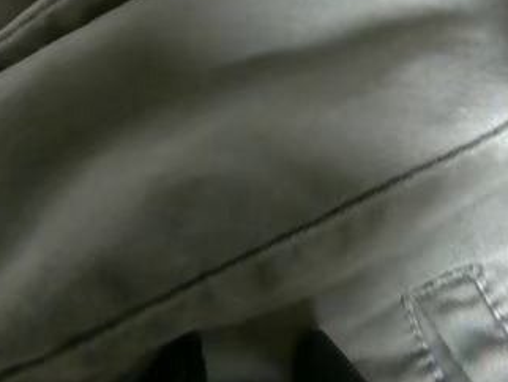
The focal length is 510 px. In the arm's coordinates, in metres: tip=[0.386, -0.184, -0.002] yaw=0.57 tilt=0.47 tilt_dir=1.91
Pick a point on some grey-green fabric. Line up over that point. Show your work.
Grey-green fabric: pixel (248, 117)
Spot straight below the gripper: (243, 356)
Offset right in the image ≈ -0.001 m
Offset up in the image ≈ 0.043 m
Image right, in the arm's axes = (cos(yaw), sin(yaw)) = (cos(0.57), sin(0.57)) = (0.842, 0.540)
Image up, in the arm's axes = (-sin(yaw), cos(yaw)) = (-0.540, 0.842)
Move = offset right × image right + offset up × image up = -0.001 × (0.842, 0.540) + 0.043 × (-0.540, 0.842) = (-0.024, 0.036) m
New position = tip + move = (0.386, -0.184) + (-0.024, 0.036) = (0.362, -0.148) m
Length of the move = √((-0.024)² + 0.036²) = 0.043 m
Lined up to begin with (within 0.02 m)? 0.043 ≥ 0.02, so no
